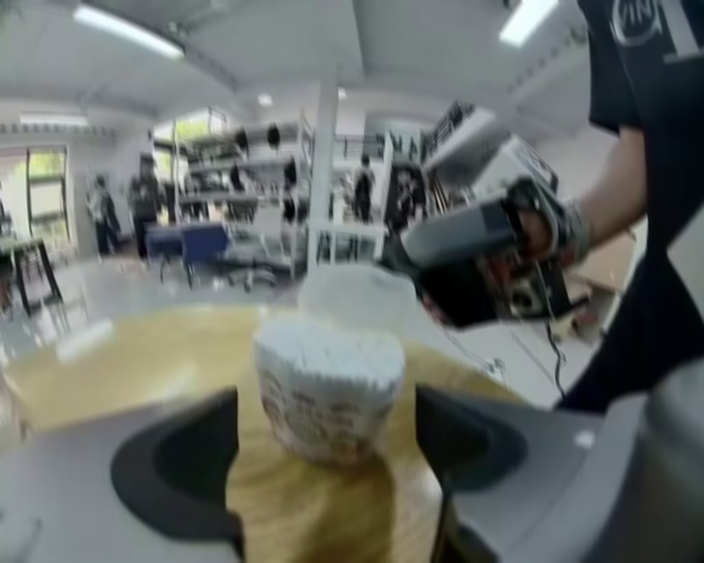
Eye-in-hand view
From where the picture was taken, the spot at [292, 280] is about 2.46 m away.
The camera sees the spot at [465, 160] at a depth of 4.74 m.
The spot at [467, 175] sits 5.26 m from the camera.
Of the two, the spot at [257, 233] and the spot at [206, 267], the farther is the spot at [206, 267].
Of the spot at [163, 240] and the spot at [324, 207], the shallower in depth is the spot at [163, 240].
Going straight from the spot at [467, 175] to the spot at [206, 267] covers 6.74 m.
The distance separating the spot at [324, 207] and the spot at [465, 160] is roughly 4.58 m.
